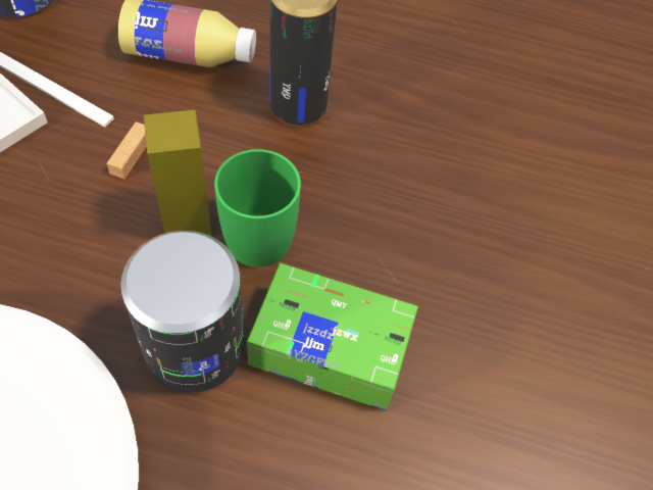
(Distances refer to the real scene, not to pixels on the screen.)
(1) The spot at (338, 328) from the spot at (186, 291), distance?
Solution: Approximately 12.0 cm.
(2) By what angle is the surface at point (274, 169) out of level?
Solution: Approximately 89°.
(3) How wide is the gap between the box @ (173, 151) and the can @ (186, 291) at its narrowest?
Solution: Approximately 5.9 cm.
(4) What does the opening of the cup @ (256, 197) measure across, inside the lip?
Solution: Approximately 5.9 cm.
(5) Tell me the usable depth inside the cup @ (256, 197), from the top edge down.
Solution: Approximately 7.6 cm.
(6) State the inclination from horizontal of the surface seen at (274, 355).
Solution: Approximately 89°.
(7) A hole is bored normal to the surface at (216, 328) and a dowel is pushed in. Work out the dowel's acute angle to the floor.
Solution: Approximately 0°.
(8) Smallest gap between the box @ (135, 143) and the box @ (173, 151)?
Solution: Approximately 4.6 cm.
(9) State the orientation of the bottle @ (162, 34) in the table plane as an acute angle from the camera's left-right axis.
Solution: Approximately 9°.
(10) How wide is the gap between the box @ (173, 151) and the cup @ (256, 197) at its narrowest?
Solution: Approximately 0.7 cm.
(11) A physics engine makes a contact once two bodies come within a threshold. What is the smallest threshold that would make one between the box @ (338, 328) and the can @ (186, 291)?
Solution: Approximately 0.6 cm.
